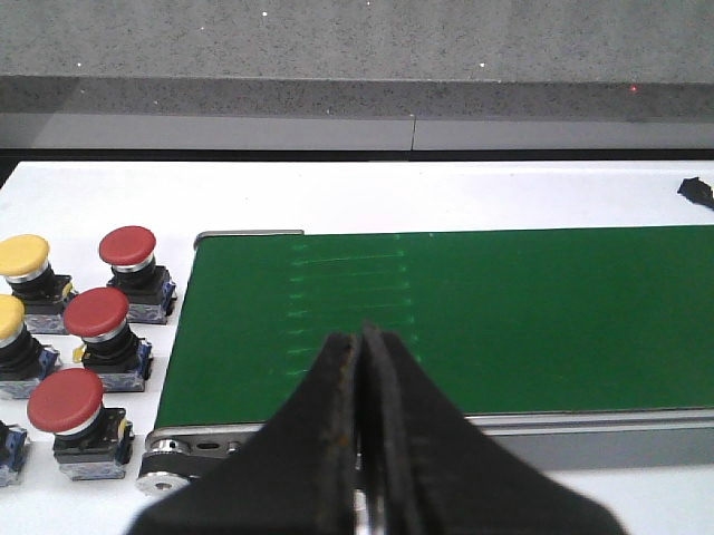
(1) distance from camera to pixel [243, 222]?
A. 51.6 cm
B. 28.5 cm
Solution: A.
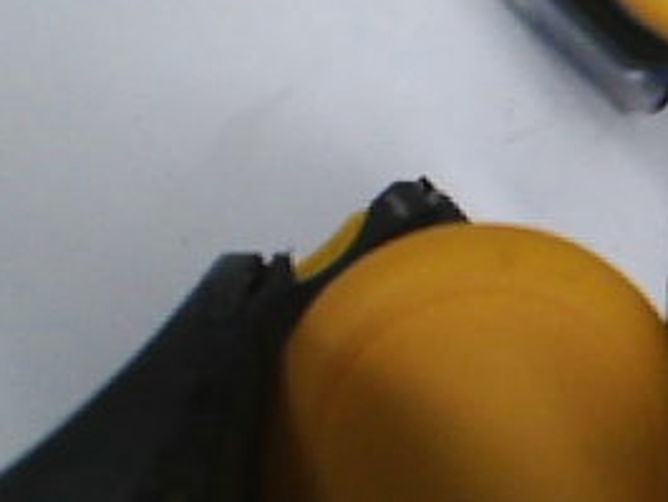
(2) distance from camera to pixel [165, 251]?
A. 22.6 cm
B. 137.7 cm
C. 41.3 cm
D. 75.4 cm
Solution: A.
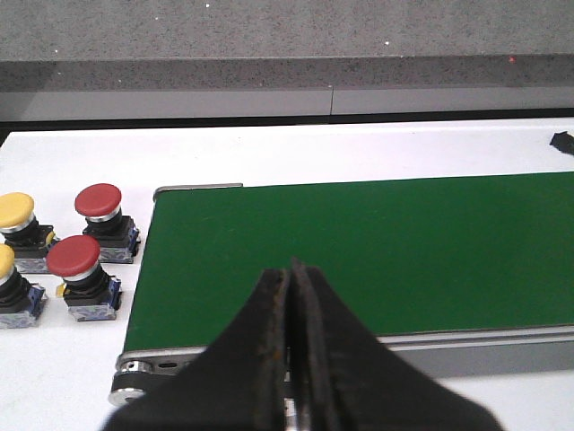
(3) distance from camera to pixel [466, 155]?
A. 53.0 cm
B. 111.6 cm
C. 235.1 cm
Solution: A.
